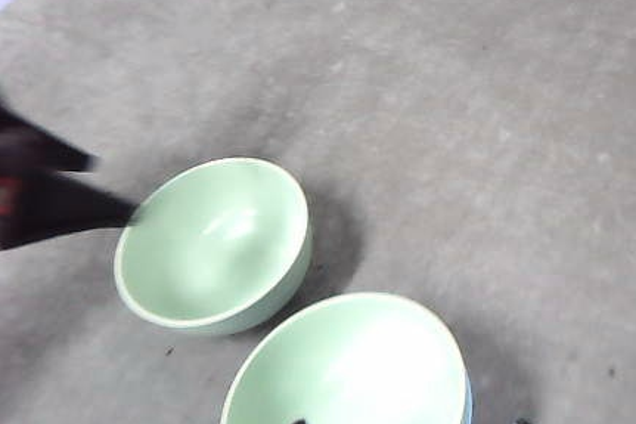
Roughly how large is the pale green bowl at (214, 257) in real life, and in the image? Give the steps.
Real size ≈ 13.3 cm
Opposite edges: (118, 245), (310, 245)
Size in pixels = 310 - 118 = 192 px
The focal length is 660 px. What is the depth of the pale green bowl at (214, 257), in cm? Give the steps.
Distance from the camera = focal length * real size / size in pixels = 660 * 13.3 / 192 = 45.7 cm
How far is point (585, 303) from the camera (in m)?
0.423
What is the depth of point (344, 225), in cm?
50.2
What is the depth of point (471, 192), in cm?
48.8
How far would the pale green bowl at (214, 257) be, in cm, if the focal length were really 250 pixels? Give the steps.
Distance from the camera = focal length * real size / size in pixels = 250 * 13.3 / 192 = 17.3 cm
